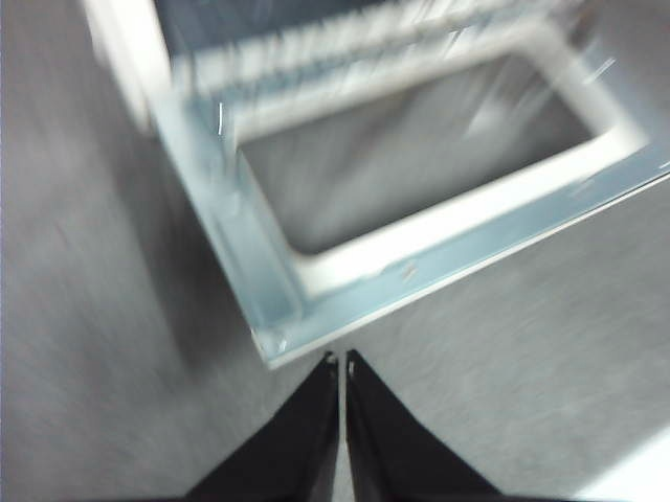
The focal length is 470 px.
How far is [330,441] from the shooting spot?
0.095 metres

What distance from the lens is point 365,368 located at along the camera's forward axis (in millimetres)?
106

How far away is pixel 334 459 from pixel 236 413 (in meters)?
0.159

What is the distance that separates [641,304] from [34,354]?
1.184ft

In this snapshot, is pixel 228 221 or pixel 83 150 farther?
pixel 83 150

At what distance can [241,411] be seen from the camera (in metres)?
0.251

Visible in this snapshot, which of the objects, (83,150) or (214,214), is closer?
(214,214)

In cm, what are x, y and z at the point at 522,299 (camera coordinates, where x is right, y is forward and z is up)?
(11.4, 30.1, -3.1)

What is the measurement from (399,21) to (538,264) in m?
0.182

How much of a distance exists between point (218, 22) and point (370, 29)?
0.104 meters

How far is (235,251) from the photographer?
24.0 centimetres

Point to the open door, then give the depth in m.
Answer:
(440, 263), 0.254 m

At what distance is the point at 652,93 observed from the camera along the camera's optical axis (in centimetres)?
38.8

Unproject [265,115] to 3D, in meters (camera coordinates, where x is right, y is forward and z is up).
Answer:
(-0.050, 0.308, 0.088)

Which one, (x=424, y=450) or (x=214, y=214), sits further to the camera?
(x=214, y=214)

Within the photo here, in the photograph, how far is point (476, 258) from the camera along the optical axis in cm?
25.7

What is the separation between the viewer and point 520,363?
0.285 metres

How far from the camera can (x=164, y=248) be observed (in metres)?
0.280
